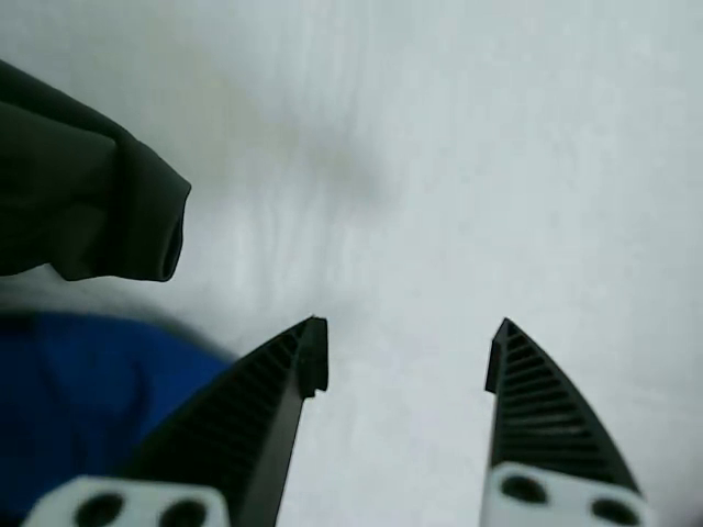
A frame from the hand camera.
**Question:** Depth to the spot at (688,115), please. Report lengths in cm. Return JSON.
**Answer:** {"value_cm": 15.2}

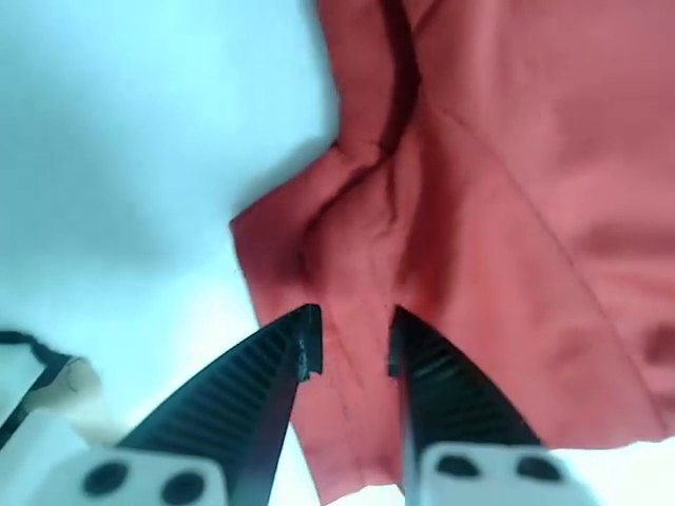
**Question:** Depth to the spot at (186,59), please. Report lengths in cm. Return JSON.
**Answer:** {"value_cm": 11.2}

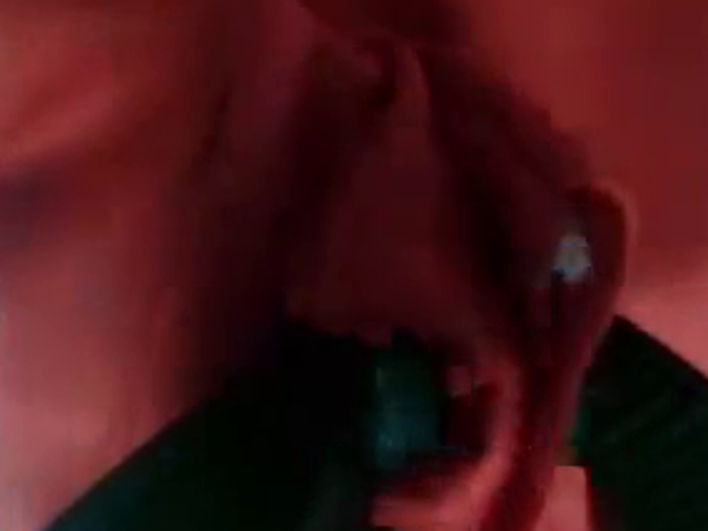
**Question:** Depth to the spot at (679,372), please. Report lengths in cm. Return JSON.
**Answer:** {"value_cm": 11.4}

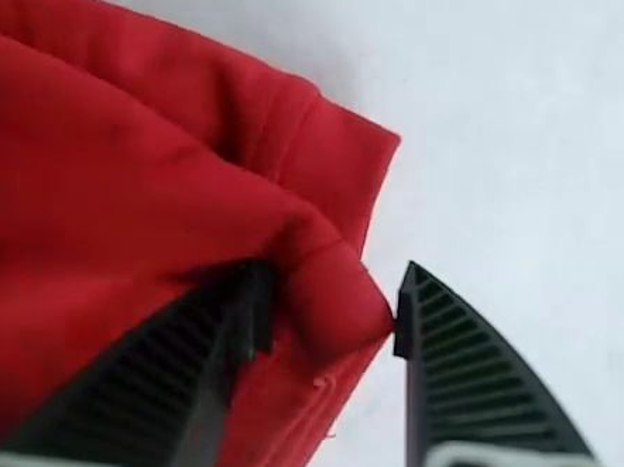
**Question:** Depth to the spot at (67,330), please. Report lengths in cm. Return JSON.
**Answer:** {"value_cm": 13.8}

